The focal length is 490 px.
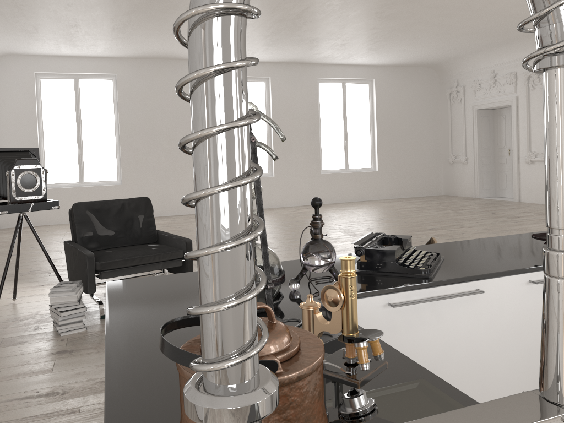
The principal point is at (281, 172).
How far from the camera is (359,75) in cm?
1367

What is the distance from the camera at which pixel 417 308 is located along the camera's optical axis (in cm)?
166

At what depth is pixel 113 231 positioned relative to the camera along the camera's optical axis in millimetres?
4903

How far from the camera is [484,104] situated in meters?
12.9

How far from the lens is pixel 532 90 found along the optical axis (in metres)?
11.5

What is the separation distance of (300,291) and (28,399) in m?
2.13

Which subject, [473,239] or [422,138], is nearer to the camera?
[473,239]

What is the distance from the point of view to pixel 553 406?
0.69 feet

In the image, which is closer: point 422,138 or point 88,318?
point 88,318

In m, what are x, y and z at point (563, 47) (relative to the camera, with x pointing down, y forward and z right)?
(-0.05, 0.21, 0.12)

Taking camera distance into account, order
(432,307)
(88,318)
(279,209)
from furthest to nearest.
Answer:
(279,209) → (88,318) → (432,307)

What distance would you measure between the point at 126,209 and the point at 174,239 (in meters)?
0.68

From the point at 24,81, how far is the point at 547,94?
12293mm

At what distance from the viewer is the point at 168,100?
11.9 meters

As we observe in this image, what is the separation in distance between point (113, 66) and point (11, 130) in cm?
263

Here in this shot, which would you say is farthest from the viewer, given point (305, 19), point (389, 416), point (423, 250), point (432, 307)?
point (305, 19)

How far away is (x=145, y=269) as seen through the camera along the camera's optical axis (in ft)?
14.3

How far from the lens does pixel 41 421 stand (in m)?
2.56

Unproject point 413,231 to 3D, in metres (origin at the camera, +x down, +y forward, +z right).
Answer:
(0.99, 8.21, 2.22)

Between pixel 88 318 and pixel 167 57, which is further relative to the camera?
pixel 167 57

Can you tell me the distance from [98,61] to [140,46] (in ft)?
5.09

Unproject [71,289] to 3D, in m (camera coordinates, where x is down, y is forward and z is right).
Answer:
(0.93, 3.88, -1.67)

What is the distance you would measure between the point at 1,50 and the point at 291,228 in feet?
23.5
